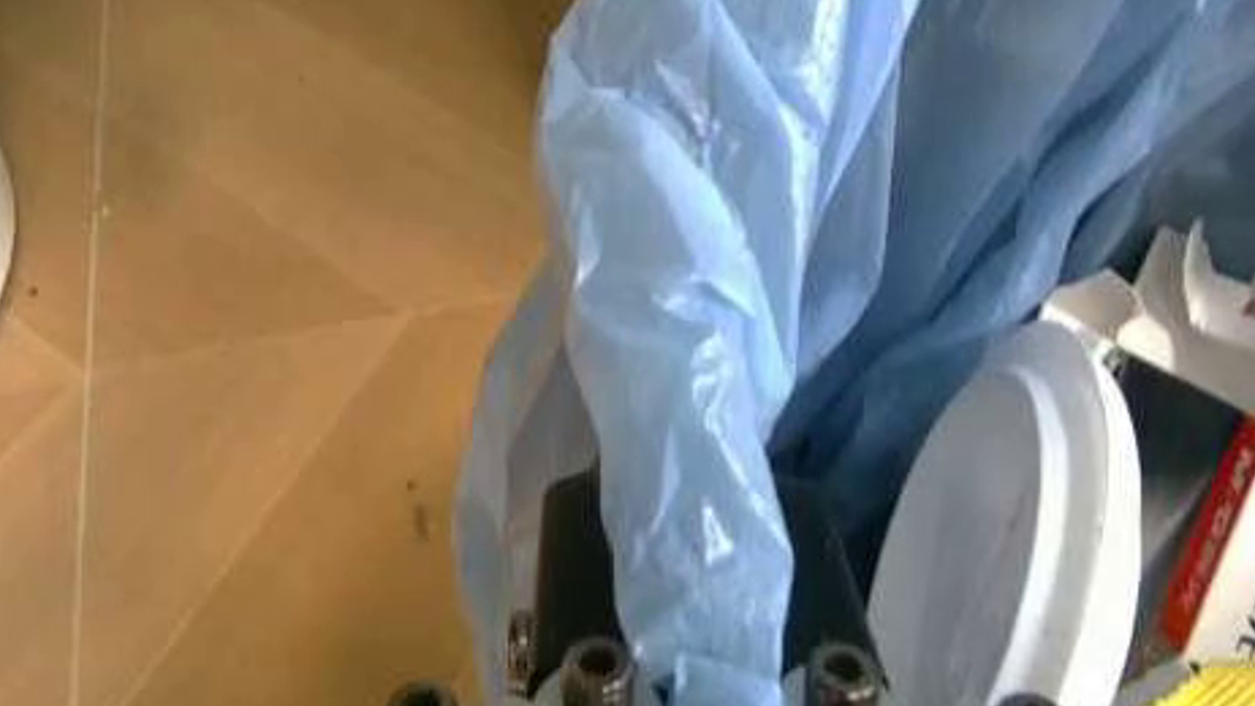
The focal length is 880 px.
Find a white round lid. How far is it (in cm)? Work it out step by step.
Pixel: (1003, 593)
Edges: (897, 506), (1136, 541)
Span in the image = sqrt((1136 - 897)^2 + (541 - 506)^2) = 242 px
Real span ≈ 4.4 cm
Distance from the camera = focal length * real span / span in the image = 880 * 4.4 / 242 = 16.0 cm
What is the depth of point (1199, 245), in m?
0.182
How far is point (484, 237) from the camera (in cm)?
62.9
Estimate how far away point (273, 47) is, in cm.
69.4
